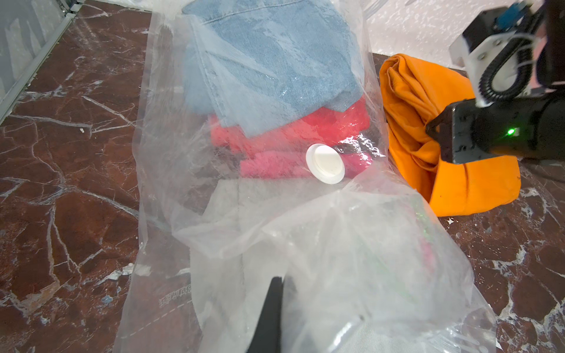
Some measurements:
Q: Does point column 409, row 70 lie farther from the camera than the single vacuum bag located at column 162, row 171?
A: yes
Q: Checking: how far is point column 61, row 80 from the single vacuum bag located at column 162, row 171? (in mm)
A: About 230mm, straight-line.
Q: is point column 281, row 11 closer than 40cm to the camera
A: yes
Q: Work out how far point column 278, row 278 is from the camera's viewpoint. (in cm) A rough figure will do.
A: 8cm or so.
